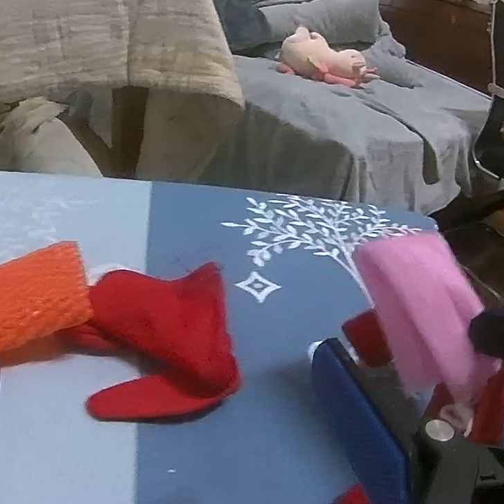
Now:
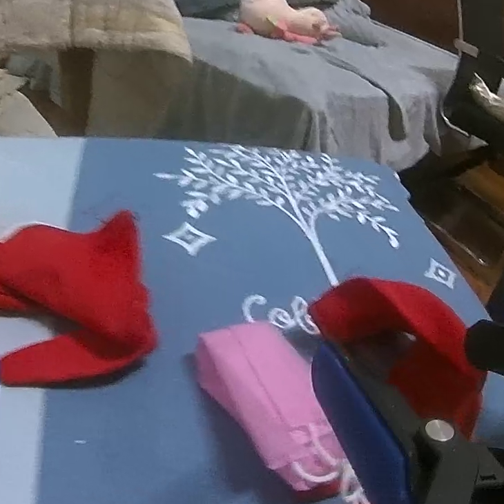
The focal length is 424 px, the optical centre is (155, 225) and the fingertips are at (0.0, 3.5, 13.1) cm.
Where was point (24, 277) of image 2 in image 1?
[115, 320]
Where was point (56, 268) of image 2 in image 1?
[146, 313]
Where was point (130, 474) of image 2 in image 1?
[217, 500]
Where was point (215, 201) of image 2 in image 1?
[277, 250]
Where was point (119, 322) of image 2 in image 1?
[207, 365]
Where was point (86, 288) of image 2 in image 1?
[175, 332]
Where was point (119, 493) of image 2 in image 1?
out of view
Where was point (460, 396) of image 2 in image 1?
[489, 415]
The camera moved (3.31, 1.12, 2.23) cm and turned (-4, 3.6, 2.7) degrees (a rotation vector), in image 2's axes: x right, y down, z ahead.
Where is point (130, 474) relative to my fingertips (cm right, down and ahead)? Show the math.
In image 1: (217, 500)
Lens distortion: too large to triangulate
Depth by eye: about 15.1 cm
Right of the camera: about -1.0 cm
Down from the camera: about 10.1 cm
From the fingertips = (right, down, depth) - fingertips = (-1.0, 10.1, 15.1) - (0.0, 3.5, 13.1) = (-1.0, 6.6, 2.0) cm
Between the fingers? no
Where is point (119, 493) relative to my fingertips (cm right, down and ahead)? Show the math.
In image 1: out of view, so can't triangulate
Depth by eye: about 14.3 cm
Right of the camera: about -1.4 cm
Down from the camera: about 10.6 cm
From the fingertips = (right, down, depth) - fingertips = (-1.4, 10.6, 14.3) - (0.0, 3.5, 13.1) = (-1.4, 7.1, 1.2) cm
Between the fingers? no
